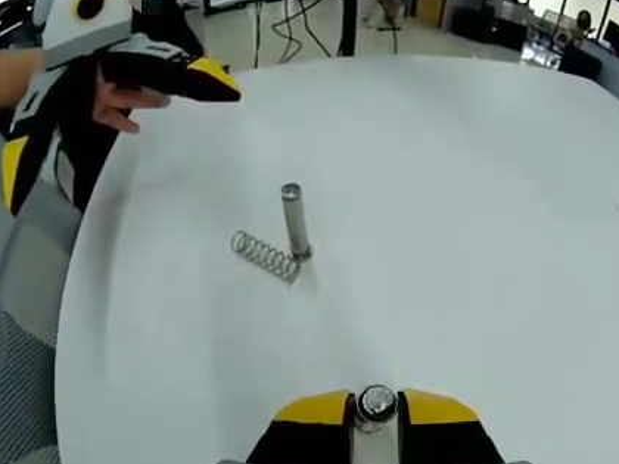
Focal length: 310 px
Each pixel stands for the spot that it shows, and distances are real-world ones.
The straight-line distance between pixel (176, 234) and pixel (562, 150) is 0.446 m.
From where the picture was taken, pixel (292, 414) is about 0.086 m away.
As for pixel (254, 149) and pixel (176, 234), the farther away is pixel (254, 149).
Between pixel (588, 148) and pixel (600, 205), the distance is 0.151 m.
The camera's distance to pixel (588, 148) comes out to 0.307 m.
Pixel (562, 150) has a depth from the camera of 0.296 m.
The depth of pixel (600, 205) is 0.229 m.
Pixel (594, 184) appears at a camera distance of 0.252 m.
